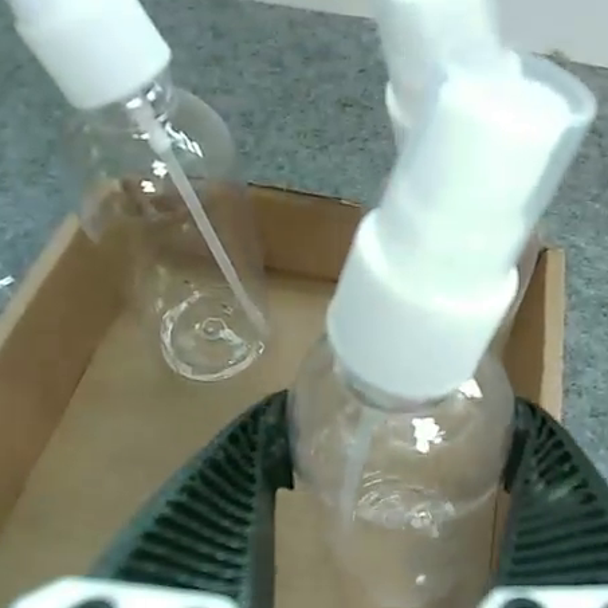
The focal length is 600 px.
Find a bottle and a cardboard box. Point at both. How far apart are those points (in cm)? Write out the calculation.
Bottle: at (149, 148), depth ≈ 13.3 cm
Cardboard box: at (75, 422), depth ≈ 19.5 cm
Difference in the image plane ≈ 8.8 cm
Depth difference = 19.5 - 13.3 = 6.2 cm
Straight-line distance = √(difference in the image plane² + depth difference²) = √(8.8² + 6.2²) = 10.8 cm
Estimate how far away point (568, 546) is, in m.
0.084
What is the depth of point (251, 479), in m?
0.093
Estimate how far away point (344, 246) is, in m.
0.213
